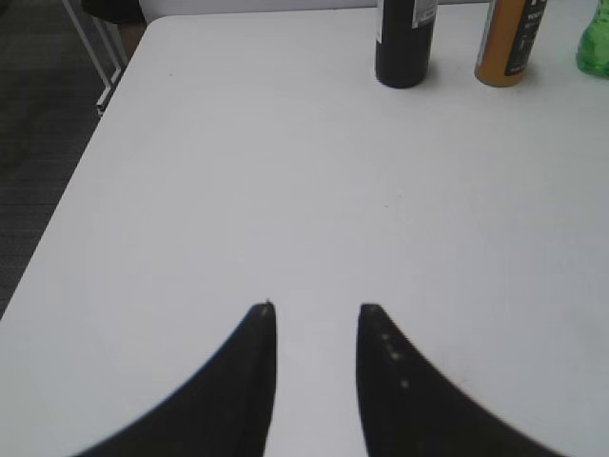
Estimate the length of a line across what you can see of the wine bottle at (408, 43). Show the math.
Real size ≈ 5.6 cm
Edge pixels: (376, 42), (430, 44)
Size in pixels = √((430 − 376)² + (44 − 42)²) = 54 px
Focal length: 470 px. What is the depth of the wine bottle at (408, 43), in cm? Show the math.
Distance = focal length × real size / size in pixels = 470 × 5.6 / 54 = 48.7 cm
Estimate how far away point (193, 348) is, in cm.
34.2
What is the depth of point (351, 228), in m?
0.403
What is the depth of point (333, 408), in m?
0.309
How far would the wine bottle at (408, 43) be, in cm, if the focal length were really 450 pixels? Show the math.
Distance = focal length × real size / size in pixels = 450 × 5.6 / 54 = 46.7 cm
